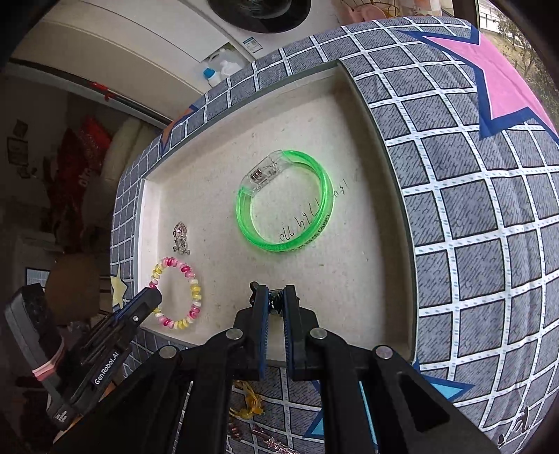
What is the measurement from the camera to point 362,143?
13.5cm

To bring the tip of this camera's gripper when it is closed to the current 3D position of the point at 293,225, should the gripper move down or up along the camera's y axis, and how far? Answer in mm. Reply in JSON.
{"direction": "up", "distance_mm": 46}

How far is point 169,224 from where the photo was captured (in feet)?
0.831

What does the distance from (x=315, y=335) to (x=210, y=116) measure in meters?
0.281

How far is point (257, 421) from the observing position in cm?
15.3

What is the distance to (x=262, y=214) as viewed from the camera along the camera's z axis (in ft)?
0.568

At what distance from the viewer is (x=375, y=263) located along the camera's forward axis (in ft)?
0.405

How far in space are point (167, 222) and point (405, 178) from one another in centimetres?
26.5

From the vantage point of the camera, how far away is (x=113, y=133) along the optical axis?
1.049m

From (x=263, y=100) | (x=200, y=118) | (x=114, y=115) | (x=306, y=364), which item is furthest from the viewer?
(x=114, y=115)

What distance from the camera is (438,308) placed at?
99mm

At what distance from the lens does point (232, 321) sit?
0.583ft

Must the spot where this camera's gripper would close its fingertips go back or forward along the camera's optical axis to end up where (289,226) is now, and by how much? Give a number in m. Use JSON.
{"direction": "forward", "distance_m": 0.029}

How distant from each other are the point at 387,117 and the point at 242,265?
0.554ft

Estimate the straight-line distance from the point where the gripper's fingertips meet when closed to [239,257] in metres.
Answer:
0.062

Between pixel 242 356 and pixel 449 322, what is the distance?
123 mm

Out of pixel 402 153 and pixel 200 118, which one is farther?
pixel 200 118

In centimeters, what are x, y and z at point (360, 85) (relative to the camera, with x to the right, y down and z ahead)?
(7.6, -13.4, 14.2)

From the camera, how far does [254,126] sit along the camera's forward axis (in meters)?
0.195

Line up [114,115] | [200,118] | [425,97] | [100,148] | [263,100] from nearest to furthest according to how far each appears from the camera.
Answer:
[425,97], [263,100], [200,118], [114,115], [100,148]

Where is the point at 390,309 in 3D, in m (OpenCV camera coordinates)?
(0.073, 0.044, 0.114)

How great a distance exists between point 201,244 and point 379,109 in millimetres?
206

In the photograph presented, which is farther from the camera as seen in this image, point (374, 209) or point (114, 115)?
point (114, 115)

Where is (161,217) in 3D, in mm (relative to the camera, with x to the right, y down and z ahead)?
(-155, -29, 269)

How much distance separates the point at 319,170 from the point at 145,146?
1276 millimetres

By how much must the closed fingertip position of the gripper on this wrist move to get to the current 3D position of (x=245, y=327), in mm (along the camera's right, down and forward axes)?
(-13, 0, -46)

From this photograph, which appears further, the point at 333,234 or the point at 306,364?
the point at 333,234
